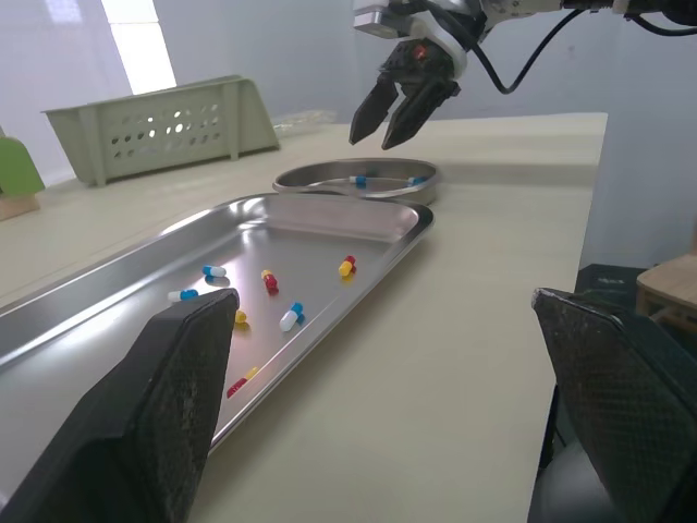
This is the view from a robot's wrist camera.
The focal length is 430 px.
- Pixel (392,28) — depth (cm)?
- Estimated at 35.8 cm.
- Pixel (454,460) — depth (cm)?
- Estimated at 15.5 cm.
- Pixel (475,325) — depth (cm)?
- Estimated at 22.4 cm.
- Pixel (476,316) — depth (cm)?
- Estimated at 23.1 cm.
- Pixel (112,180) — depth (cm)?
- Estimated at 67.3 cm.
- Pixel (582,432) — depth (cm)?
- Estimated at 8.1 cm.
